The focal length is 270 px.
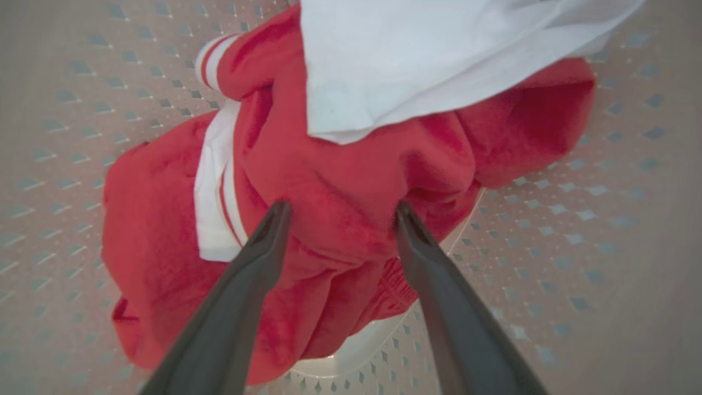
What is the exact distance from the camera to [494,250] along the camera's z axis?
0.466 ft

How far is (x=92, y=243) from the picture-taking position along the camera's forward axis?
0.150m

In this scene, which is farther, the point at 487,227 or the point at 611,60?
the point at 487,227

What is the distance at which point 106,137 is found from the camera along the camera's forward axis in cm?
13.6

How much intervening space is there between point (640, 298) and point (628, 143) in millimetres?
59

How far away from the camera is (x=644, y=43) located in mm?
93

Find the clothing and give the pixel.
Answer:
[340, 181]

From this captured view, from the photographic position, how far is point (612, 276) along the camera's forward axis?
0.089m

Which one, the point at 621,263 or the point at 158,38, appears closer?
the point at 621,263

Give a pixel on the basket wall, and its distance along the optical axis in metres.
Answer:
[66,109], 0.112 metres

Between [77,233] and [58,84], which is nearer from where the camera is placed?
[58,84]

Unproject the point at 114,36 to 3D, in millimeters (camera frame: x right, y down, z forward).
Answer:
(-104, -67, 112)

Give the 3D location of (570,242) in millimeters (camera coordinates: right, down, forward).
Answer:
(90, 22, 108)

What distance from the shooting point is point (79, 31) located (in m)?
0.099

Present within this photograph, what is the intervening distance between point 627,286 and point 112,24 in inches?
8.63

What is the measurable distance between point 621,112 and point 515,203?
2.31 inches

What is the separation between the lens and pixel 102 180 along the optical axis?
5.74 inches

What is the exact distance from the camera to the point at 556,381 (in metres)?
0.088

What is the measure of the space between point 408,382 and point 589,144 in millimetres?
151
